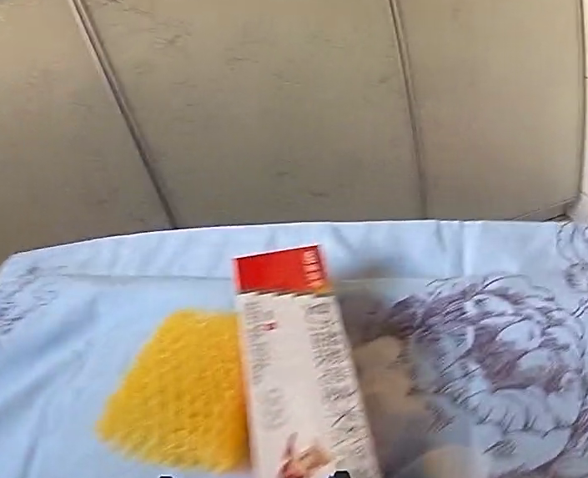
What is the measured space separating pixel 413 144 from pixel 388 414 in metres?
0.662

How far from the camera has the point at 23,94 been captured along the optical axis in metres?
0.586

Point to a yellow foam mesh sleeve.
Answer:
[172,395]

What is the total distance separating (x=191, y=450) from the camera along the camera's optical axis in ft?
0.589

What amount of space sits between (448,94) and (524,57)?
0.165 meters

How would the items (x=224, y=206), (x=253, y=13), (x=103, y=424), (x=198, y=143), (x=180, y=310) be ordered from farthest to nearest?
(x=224, y=206) → (x=198, y=143) → (x=253, y=13) → (x=180, y=310) → (x=103, y=424)

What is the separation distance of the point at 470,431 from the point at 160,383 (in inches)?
5.02

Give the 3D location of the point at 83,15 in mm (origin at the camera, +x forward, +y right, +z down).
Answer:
(565, -248, -293)

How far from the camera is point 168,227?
745mm

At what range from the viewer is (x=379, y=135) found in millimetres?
772

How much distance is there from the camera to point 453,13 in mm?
700

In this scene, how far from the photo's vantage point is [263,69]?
67.4 centimetres

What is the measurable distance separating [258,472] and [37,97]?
0.605 meters

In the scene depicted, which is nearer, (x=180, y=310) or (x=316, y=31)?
(x=180, y=310)

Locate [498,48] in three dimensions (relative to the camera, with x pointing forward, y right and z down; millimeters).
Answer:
(749, 327, -321)

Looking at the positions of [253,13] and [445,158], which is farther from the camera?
[445,158]

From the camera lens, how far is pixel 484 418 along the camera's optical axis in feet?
0.593

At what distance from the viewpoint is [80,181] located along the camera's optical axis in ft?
2.195
